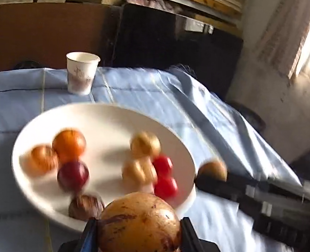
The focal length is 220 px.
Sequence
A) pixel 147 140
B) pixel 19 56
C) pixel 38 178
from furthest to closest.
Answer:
pixel 19 56
pixel 147 140
pixel 38 178

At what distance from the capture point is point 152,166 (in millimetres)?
289

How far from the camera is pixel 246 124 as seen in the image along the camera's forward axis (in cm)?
55.7

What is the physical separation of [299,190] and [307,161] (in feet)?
3.969

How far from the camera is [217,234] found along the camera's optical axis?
270 millimetres

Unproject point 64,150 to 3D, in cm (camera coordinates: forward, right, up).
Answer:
(27.0, -11.8, -2.9)

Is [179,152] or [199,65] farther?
[199,65]

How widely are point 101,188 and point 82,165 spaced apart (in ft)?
0.146

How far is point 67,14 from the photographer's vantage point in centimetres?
106.4

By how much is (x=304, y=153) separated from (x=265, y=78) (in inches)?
24.60

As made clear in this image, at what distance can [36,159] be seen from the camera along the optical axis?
0.242 m

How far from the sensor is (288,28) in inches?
48.90

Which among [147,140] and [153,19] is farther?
[153,19]

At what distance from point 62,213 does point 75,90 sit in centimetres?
32.1

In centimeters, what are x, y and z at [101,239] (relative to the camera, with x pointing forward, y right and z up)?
(9.8, -2.7, -5.6)

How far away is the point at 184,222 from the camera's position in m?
0.111

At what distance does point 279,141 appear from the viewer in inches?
57.13

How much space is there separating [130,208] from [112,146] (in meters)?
0.253

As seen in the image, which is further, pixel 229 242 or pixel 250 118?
pixel 250 118

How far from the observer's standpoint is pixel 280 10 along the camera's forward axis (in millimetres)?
1287

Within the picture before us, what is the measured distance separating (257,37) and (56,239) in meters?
1.810

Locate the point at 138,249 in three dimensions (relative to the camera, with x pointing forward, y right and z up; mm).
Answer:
(92, -8, -57)

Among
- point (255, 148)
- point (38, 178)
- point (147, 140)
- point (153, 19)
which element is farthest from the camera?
point (153, 19)
